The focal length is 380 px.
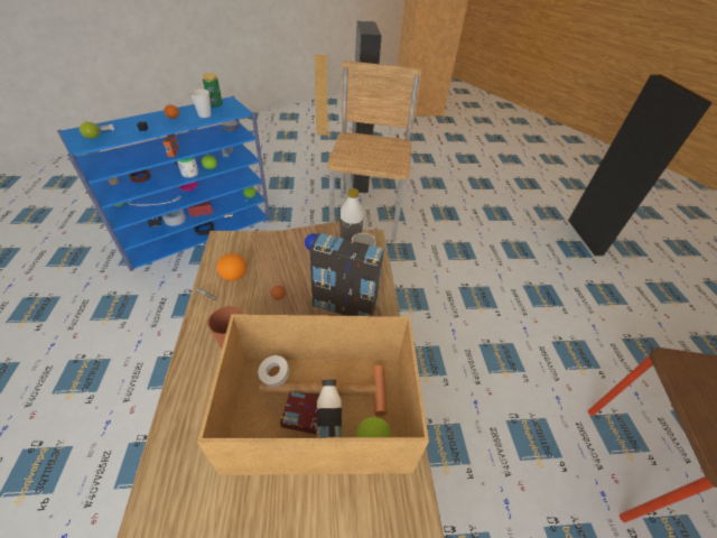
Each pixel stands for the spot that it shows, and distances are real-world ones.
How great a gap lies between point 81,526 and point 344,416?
3.528 feet

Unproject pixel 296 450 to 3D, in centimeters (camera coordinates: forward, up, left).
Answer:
(64.3, -31.0, 10.6)

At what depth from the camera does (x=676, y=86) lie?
1.75m

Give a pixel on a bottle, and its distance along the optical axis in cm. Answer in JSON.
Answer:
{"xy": [328, 411], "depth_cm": 74.3}

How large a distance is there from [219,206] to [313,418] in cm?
172.3

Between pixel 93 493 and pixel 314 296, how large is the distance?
3.541 feet

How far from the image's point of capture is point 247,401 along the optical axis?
83.2cm

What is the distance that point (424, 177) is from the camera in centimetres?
281.6

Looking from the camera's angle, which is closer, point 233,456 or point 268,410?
point 233,456

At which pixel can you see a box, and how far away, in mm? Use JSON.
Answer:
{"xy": [300, 413], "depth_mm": 792}

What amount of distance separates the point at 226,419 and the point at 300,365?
20.6 cm

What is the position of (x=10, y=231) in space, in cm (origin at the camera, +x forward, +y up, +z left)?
(216.1, 21.6, 200.0)

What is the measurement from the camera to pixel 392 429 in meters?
0.81

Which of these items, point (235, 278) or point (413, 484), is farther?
point (235, 278)

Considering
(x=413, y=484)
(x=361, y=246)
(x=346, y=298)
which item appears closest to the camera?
(x=413, y=484)

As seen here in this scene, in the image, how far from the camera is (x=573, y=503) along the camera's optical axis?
133.5cm

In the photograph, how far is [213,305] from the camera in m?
1.02

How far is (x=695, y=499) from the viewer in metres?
1.37

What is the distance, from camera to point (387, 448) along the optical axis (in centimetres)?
65.0
